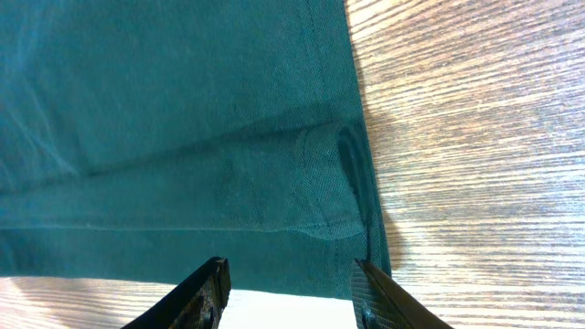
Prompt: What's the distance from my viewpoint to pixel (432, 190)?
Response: Roughly 0.127 m

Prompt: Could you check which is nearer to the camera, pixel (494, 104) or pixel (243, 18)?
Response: Pixel (494, 104)

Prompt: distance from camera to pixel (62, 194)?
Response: Roughly 0.241 m

